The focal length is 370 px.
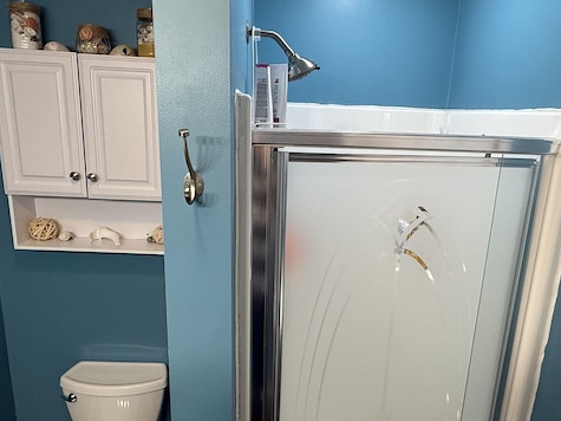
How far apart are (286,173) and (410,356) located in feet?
2.07

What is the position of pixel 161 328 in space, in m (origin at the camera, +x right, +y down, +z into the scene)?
(-0.53, 0.53, 1.69)

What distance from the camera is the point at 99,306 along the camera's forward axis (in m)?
1.67

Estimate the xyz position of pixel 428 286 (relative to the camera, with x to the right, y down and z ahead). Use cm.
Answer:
(40, 21, 98)

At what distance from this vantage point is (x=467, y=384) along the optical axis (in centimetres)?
107

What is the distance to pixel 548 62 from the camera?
99 centimetres

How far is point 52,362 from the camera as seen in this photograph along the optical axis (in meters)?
1.73

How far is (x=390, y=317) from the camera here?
0.99 meters

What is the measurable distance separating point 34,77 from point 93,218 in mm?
581

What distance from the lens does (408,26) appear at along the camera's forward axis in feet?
5.19

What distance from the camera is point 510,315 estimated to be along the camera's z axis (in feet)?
3.34

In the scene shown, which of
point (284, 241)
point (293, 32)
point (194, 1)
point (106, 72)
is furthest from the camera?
point (293, 32)

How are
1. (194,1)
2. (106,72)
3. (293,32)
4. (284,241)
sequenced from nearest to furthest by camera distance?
(194,1) → (284,241) → (106,72) → (293,32)

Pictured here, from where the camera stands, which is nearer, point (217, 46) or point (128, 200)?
point (217, 46)

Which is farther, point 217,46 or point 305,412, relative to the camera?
point 305,412

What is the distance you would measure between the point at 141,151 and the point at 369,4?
44.1 inches

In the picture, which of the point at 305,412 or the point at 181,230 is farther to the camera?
the point at 305,412

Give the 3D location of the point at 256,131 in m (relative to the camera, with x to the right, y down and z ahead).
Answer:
(-0.05, -0.18, 0.84)

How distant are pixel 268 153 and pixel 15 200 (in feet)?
3.95

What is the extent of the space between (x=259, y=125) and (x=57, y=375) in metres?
1.50

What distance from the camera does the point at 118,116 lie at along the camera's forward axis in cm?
139

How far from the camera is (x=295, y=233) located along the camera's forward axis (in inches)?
35.7

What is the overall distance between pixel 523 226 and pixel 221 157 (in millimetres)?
811
